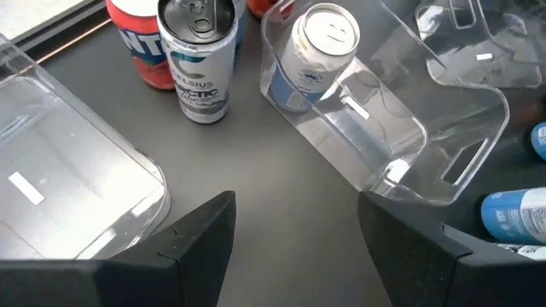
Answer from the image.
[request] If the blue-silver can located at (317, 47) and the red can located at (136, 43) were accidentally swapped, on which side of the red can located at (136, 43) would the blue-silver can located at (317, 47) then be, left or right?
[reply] Left.
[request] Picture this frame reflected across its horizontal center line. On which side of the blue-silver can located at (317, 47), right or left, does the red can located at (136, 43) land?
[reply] Left.
